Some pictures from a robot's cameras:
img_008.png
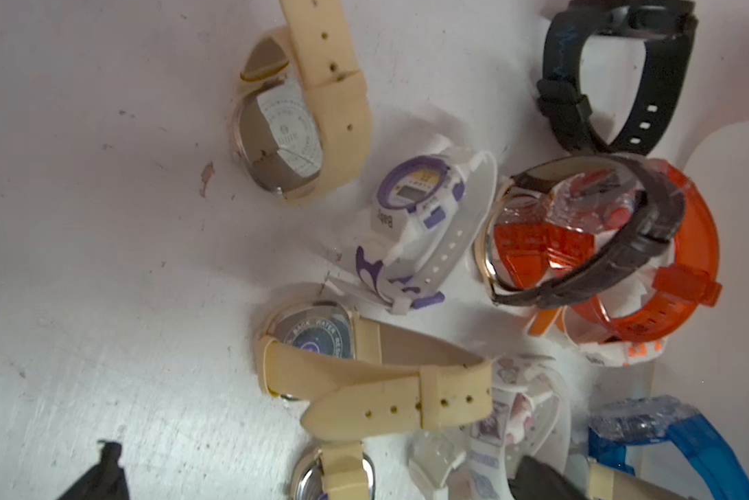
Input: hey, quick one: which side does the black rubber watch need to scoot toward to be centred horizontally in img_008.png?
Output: left
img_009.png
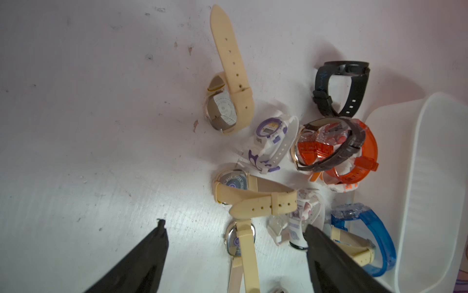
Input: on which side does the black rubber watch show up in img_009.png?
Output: right
